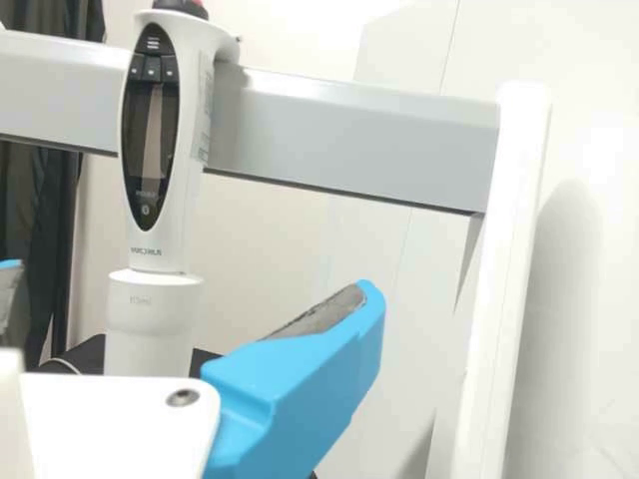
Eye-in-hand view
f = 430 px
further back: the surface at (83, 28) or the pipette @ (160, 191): The surface at (83, 28)
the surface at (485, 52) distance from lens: 27.4 cm
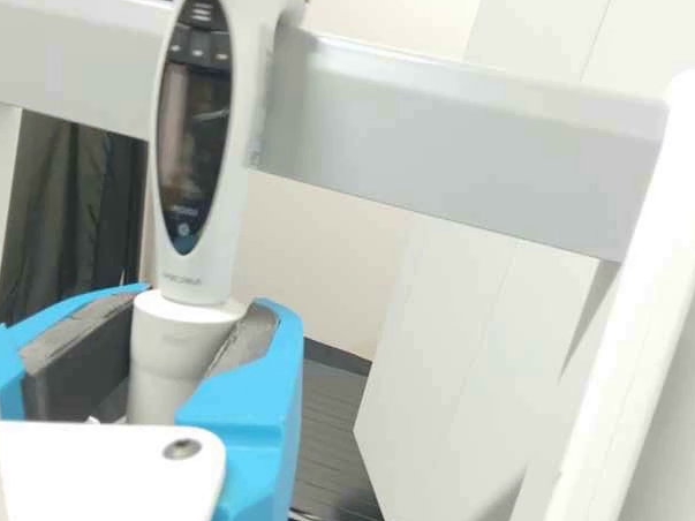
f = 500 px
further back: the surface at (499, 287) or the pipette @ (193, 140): The surface at (499, 287)
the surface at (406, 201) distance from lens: 17.2 cm
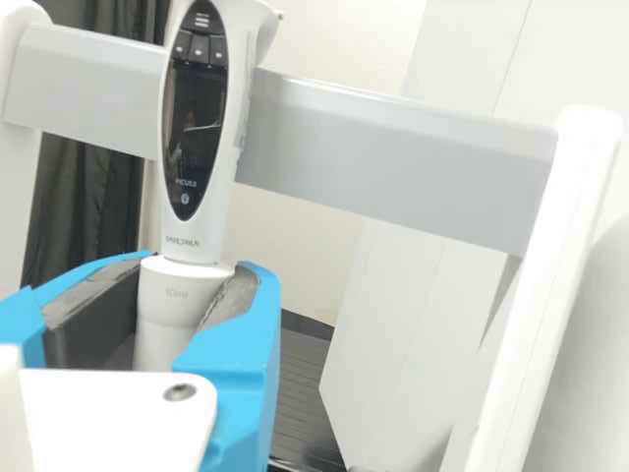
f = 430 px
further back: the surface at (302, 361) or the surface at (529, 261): The surface at (302, 361)
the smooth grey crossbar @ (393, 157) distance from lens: 17.6 cm
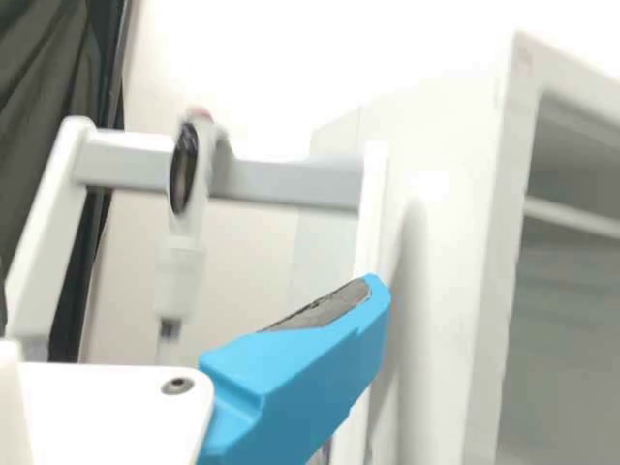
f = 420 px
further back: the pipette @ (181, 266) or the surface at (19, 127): The surface at (19, 127)
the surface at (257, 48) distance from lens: 118.5 cm
